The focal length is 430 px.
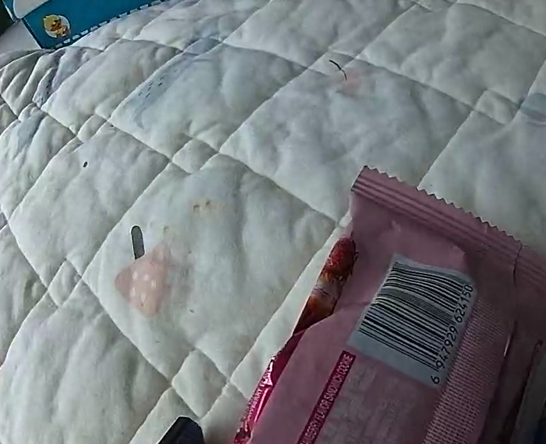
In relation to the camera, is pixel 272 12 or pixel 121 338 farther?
pixel 272 12

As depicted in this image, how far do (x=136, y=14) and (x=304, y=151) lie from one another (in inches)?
8.18

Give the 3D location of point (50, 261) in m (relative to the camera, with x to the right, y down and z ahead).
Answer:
(-0.098, 0.012, 0.169)

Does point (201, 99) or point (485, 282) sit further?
point (201, 99)

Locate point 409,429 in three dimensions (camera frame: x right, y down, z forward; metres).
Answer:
(0.028, 0.043, 0.078)

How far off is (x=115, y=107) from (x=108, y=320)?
0.396ft

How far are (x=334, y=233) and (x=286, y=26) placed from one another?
0.134 meters

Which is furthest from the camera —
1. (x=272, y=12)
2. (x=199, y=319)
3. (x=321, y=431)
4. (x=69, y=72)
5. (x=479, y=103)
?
(x=69, y=72)

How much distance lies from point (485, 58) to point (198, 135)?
0.438 ft

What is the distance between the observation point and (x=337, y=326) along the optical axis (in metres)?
0.092

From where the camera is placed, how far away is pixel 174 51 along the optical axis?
0.752ft

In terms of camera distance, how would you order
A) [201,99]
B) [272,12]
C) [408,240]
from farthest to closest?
1. [272,12]
2. [201,99]
3. [408,240]

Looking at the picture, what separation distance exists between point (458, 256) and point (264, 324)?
0.060m

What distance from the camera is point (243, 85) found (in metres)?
0.193

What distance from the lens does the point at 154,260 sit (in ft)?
0.497

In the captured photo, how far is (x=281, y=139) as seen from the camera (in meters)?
0.167

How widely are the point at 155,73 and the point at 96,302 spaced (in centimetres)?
13.1

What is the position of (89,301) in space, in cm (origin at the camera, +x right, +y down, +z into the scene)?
(-7.1, 2.7, 15.1)

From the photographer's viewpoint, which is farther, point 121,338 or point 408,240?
point 121,338

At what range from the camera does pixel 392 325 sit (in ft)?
0.298

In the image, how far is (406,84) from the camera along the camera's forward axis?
0.171 metres

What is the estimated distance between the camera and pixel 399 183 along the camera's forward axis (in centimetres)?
11.8

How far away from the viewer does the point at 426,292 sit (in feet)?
0.314
